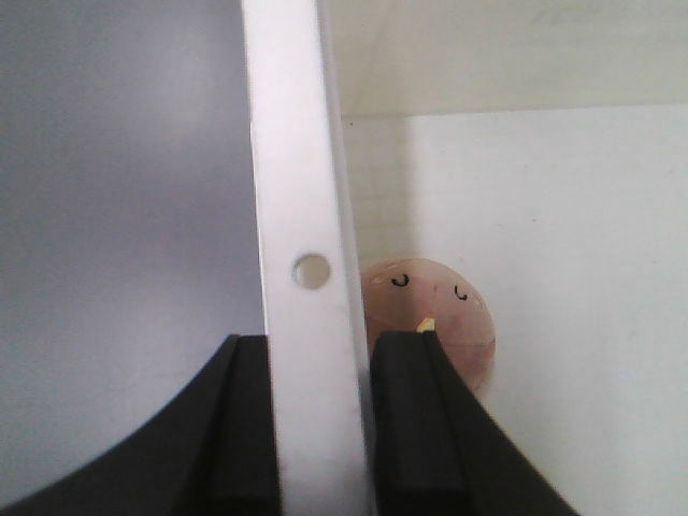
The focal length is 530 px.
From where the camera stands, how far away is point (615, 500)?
307 mm

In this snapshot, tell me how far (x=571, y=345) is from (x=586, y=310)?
0.02m

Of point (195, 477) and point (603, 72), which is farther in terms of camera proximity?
point (603, 72)

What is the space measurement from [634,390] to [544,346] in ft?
0.28

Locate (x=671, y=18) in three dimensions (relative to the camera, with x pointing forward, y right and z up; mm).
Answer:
(263, 167, 106)

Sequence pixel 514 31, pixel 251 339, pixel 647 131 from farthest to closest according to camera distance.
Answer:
pixel 647 131 → pixel 514 31 → pixel 251 339

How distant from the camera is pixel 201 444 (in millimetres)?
75

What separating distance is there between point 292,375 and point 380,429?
1.7cm

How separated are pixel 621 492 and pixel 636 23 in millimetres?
251

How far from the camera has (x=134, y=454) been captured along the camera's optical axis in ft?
0.24

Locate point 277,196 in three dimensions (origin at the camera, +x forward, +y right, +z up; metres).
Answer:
(0.094, -0.010, 0.007)

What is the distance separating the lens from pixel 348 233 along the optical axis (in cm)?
9.5

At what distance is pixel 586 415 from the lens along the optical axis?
32.2 centimetres

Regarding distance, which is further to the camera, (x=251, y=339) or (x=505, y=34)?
(x=505, y=34)

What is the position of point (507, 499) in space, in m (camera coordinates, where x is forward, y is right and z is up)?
(0.068, 0.022, -0.034)

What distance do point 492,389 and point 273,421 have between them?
0.882 ft

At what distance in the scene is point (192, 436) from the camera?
0.253 ft

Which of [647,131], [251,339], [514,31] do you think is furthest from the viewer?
[647,131]

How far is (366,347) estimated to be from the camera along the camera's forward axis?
97 mm

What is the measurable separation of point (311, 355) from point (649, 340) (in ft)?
1.14

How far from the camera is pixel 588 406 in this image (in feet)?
1.08

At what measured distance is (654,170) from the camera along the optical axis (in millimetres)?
395

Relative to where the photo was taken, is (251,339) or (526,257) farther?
(526,257)
